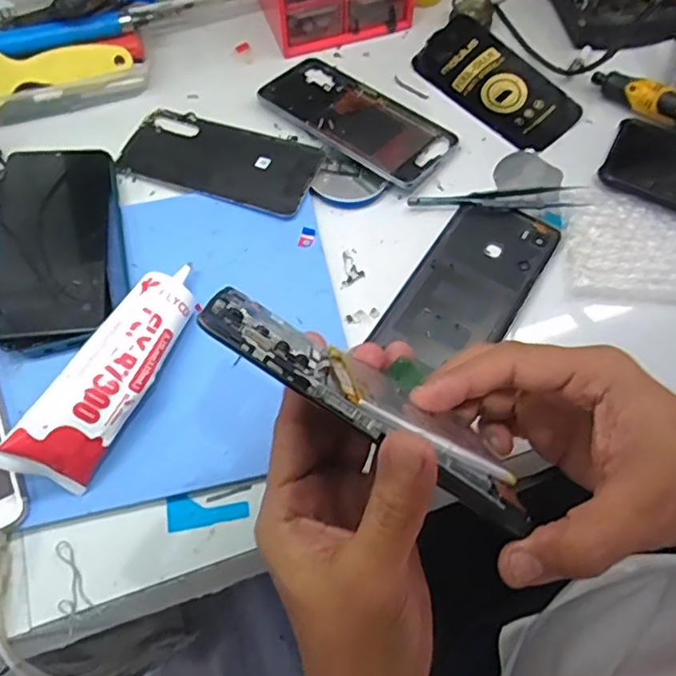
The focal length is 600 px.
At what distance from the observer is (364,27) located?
0.556 m

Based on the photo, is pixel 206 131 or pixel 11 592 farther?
pixel 206 131

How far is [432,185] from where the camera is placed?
47.0cm

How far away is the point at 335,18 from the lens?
1.731 ft

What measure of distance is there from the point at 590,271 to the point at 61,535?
0.382 metres

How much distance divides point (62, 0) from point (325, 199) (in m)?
0.258

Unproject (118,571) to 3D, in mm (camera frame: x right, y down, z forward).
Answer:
(-125, 132, 346)

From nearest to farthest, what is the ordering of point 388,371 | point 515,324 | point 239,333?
point 239,333
point 388,371
point 515,324

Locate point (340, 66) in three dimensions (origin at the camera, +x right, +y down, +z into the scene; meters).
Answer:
(0.003, -0.242, 0.522)

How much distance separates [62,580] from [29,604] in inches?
0.79

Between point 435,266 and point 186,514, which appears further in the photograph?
point 435,266

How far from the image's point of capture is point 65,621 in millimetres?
334

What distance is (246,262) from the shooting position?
0.426 m

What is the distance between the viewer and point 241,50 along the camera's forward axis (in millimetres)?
536

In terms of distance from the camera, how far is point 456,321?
40.9 centimetres

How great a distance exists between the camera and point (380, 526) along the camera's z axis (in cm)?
22.4

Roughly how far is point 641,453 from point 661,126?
35.8cm

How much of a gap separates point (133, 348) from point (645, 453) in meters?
0.276

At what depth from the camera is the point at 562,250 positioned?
43.2 centimetres

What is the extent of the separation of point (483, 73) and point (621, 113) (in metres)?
0.122

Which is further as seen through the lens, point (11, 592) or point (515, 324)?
point (515, 324)

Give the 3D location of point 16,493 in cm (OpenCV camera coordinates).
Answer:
(-18.6, 8.9, 35.1)

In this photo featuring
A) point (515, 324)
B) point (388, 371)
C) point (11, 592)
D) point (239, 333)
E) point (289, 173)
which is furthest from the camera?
point (289, 173)
